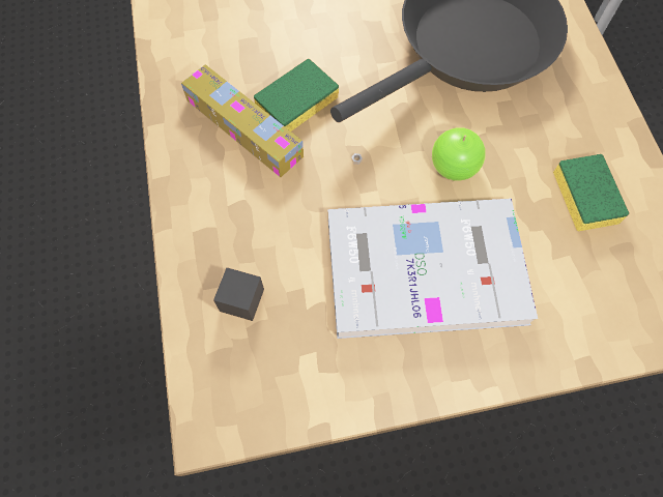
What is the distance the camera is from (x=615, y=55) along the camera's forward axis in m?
2.033

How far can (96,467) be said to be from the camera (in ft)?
4.874

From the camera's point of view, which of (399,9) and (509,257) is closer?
(509,257)

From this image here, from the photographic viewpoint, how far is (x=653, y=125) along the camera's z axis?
6.284 feet

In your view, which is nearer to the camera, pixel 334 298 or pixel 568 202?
pixel 334 298

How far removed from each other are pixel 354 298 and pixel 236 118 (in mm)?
294

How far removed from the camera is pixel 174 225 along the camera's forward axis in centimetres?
77.1

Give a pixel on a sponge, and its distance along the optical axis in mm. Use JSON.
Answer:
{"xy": [297, 94], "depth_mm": 824}

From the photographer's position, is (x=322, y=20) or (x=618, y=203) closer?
(x=618, y=203)

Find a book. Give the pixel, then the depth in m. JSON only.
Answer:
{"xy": [428, 268], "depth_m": 0.718}

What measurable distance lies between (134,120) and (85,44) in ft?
1.255

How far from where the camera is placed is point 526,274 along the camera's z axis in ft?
2.348

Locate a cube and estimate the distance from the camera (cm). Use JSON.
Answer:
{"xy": [239, 294], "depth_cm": 68.7}

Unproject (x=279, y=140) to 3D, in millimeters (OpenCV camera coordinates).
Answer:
(-69, -142, 778)

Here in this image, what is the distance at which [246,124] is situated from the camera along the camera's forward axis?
2.584 feet

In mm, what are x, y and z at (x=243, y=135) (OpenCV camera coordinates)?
(-116, -150, 784)

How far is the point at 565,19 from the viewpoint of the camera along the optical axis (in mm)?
859

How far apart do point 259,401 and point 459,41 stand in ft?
1.968

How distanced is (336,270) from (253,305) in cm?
10.8

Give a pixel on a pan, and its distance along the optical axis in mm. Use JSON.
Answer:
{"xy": [472, 46], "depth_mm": 890}

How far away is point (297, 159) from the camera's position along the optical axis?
0.805 m
